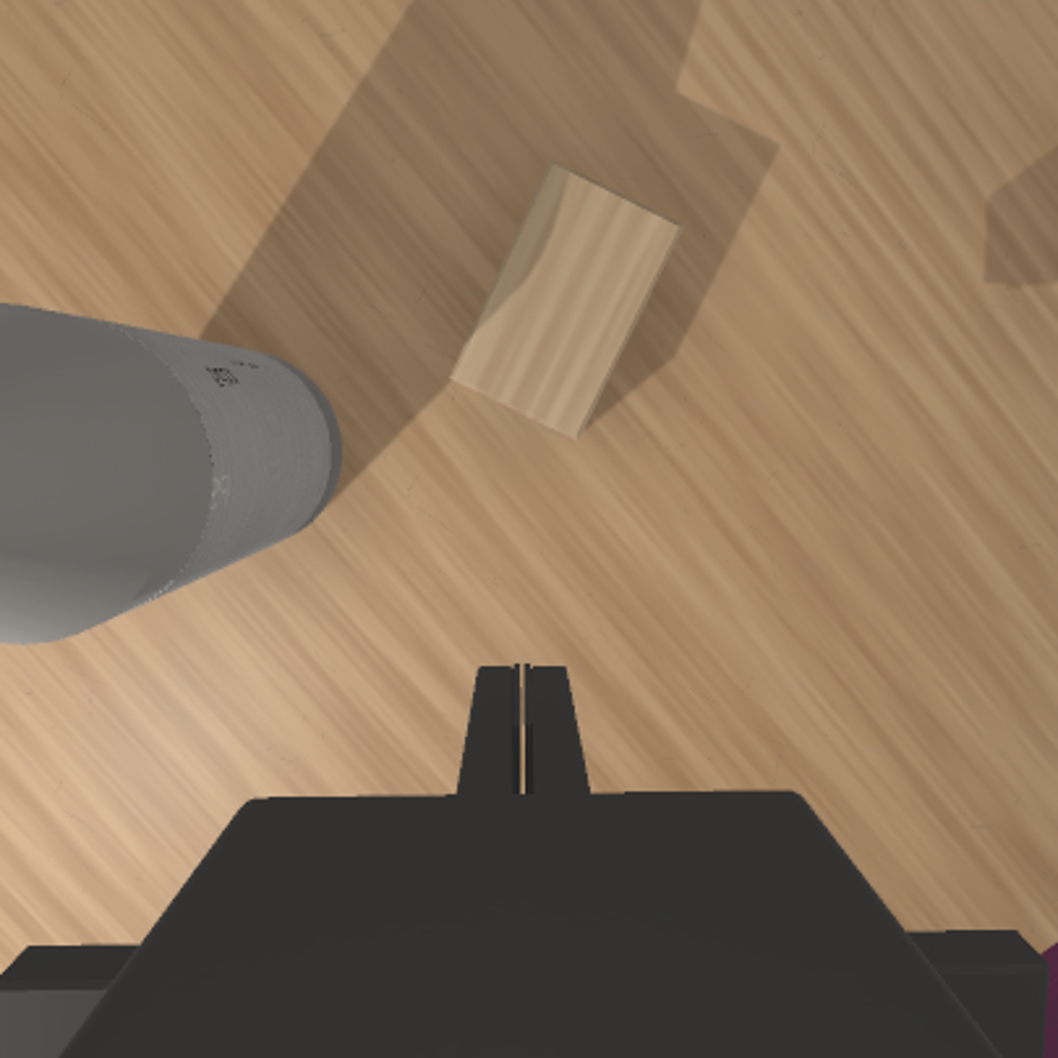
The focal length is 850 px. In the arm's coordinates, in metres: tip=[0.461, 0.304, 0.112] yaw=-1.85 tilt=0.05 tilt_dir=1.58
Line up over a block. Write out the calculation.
Block: pixel (565, 299)
Going straight down, the gripper lands at: (541, 573)
Gap right in the picture ≈ 0.008 m
Gap up in the picture ≈ 0.087 m
Picture right, in the arm's axes = (cos(yaw), sin(yaw)) = (cos(-1.85), sin(-1.85)) = (-0.276, -0.961)
Picture up, in the arm's axes = (-sin(yaw), cos(yaw)) = (0.961, -0.276)
Move = gap right × picture right + gap up × picture up = 0.008 × (-0.276, -0.961) + 0.087 × (0.961, -0.276) = (0.081, -0.032) m
Goal = tip + move = (0.461, 0.304) + (0.081, -0.032) = (0.542, 0.272) m
Length of the move = √(0.081² + (-0.032)²) = 0.087 m
Lined up to begin with (within 0.02 m)? 0.087 ≥ 0.02, so no
